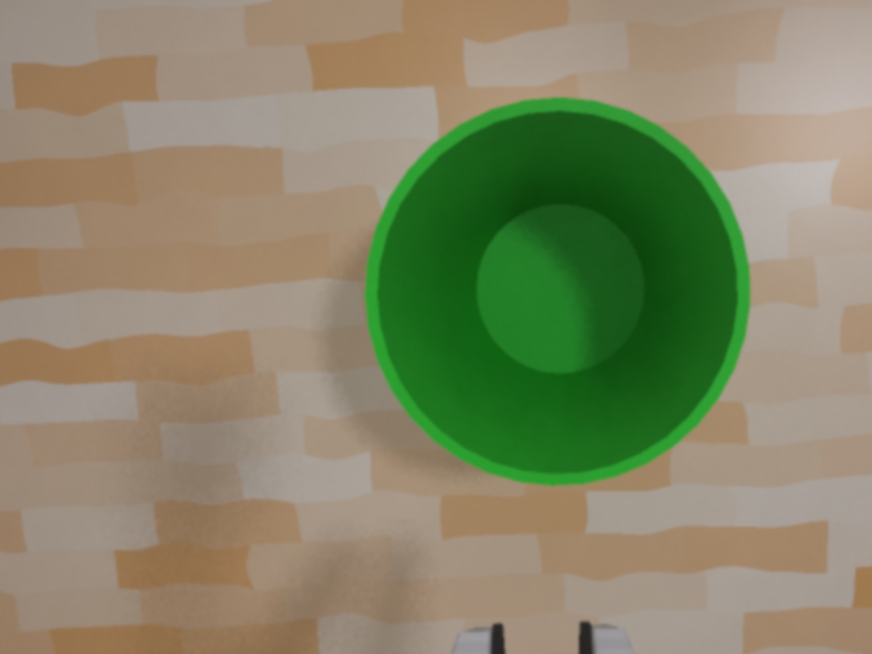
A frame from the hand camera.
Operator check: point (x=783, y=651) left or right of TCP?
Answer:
Right
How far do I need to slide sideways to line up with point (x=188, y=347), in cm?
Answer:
12.3 cm to the left
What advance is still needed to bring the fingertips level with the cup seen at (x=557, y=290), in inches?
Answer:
6.3 in
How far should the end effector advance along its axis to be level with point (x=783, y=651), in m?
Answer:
0.094 m
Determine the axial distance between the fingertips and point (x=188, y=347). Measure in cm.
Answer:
16.0 cm
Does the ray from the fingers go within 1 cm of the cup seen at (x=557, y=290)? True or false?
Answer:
False
